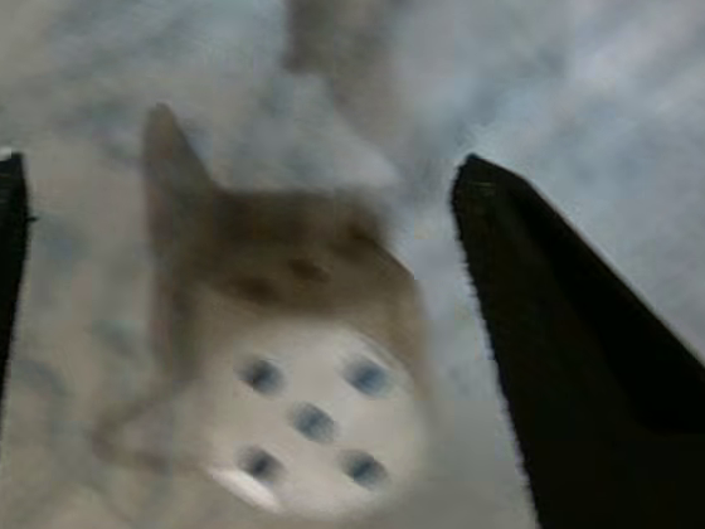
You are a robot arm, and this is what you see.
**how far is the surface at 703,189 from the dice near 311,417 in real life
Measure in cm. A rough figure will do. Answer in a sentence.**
The distance separating the dice near 311,417 and the surface at 703,189 is roughly 11 centimetres.

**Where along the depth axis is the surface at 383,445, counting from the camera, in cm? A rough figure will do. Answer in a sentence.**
The scene depth at the surface at 383,445 is 18 centimetres.

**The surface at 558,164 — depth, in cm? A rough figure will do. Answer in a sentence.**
Measured from the camera, the surface at 558,164 is 21 centimetres away.

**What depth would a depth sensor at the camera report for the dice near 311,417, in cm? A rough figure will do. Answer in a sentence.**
Seen from the camera, the dice near 311,417 lies at a depth of 18 centimetres.

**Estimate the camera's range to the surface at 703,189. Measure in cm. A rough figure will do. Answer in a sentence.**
The distance between the lens and the surface at 703,189 is 22 centimetres.

